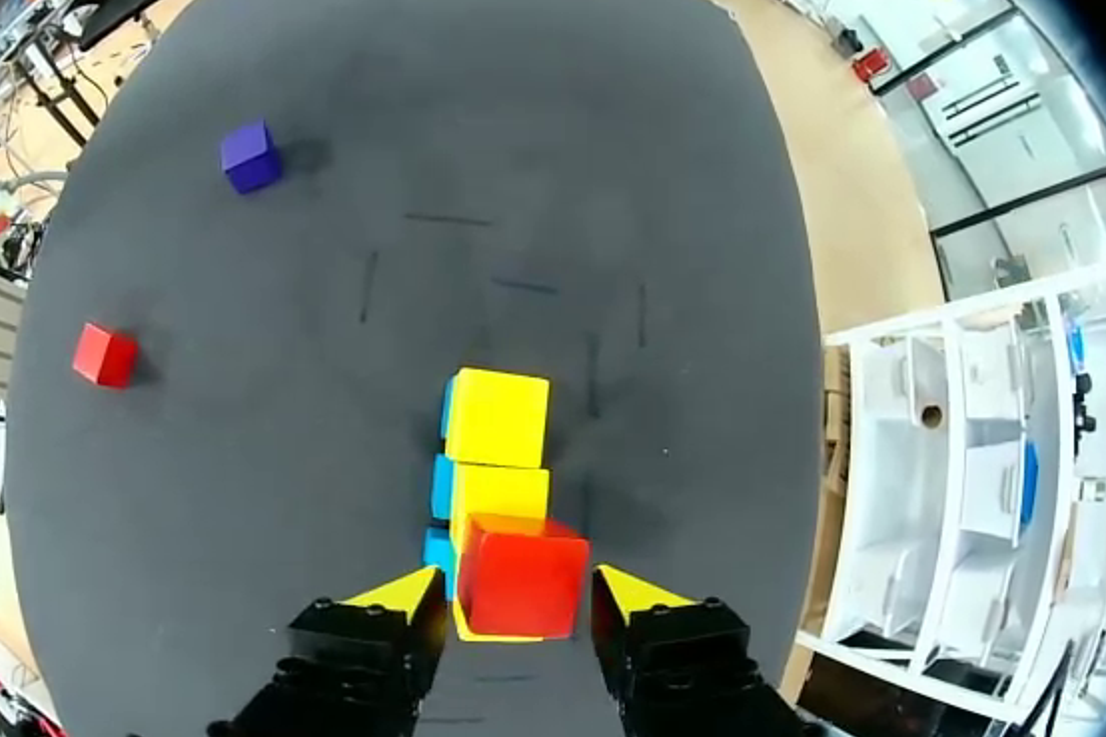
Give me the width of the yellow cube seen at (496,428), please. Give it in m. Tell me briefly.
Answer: About 0.031 m across.
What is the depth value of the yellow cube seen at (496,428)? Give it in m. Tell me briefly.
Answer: The yellow cube seen at (496,428) sits about 0.136 m away.
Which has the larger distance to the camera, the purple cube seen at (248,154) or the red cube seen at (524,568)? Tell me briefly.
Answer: It's the purple cube.
